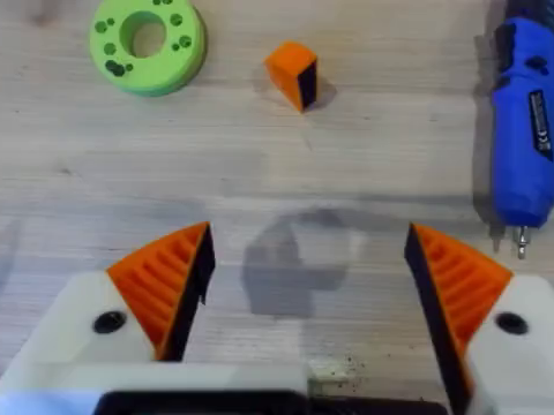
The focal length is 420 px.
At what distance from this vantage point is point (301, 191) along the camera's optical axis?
1.128 feet

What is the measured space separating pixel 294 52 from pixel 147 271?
16.3 centimetres

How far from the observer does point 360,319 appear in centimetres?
33.9

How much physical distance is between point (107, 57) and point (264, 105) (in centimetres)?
12.8

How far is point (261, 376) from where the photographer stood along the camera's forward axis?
11.7 centimetres

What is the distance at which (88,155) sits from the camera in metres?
0.361

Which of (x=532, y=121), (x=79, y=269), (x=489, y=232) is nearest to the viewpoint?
(x=532, y=121)

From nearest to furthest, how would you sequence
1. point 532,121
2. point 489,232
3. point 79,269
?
1. point 532,121
2. point 489,232
3. point 79,269

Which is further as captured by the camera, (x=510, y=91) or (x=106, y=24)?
(x=106, y=24)

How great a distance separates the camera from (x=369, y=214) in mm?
338

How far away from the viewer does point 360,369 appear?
0.338 meters

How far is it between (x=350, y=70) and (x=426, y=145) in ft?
0.286

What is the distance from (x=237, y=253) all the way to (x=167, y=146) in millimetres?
105

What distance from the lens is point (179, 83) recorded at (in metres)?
0.344

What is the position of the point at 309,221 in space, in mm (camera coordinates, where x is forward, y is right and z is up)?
(343, 27, -12)

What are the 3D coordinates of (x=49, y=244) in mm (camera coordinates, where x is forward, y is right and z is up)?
(364, -189, -31)

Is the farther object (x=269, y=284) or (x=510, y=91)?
(x=269, y=284)

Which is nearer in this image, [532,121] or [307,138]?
[532,121]

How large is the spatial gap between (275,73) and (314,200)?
0.107 m

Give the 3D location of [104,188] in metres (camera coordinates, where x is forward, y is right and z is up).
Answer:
(0.360, -0.143, 0.016)

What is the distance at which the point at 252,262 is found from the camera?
34.7 cm

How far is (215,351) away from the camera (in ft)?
1.149

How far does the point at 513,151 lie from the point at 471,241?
0.259ft
